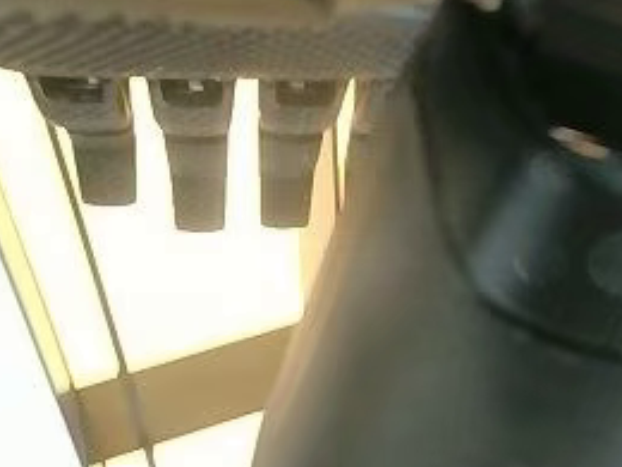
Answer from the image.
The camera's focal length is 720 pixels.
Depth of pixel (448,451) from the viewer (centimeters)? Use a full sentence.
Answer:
The camera depth at pixel (448,451) is 6.2 cm.
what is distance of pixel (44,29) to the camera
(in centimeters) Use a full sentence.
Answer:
The distance from the camera to pixel (44,29) comes out to 7.5 cm.
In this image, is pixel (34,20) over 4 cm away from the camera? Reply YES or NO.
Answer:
YES.
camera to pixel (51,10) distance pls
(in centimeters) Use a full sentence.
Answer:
Pixel (51,10) is at a depth of 6.2 cm.
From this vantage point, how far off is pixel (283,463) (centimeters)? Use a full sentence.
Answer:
The distance between the lens and pixel (283,463) is 7.1 cm.
